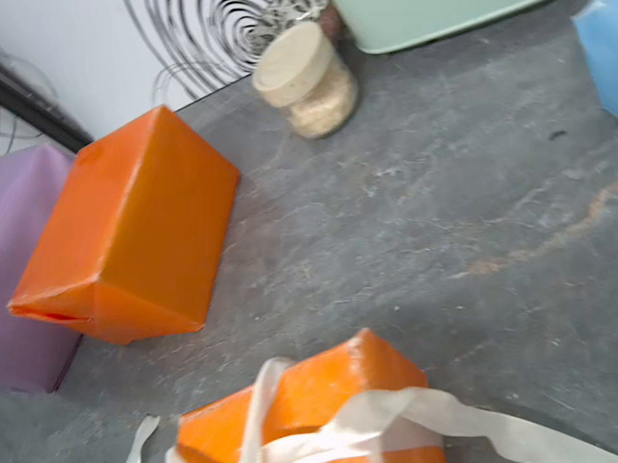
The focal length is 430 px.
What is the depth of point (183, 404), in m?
0.376
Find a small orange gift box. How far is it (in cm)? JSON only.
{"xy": [119, 276], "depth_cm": 34.2}
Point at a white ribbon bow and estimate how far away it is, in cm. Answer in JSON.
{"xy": [388, 420], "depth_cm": 19.3}
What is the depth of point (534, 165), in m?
0.299
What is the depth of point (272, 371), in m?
0.229
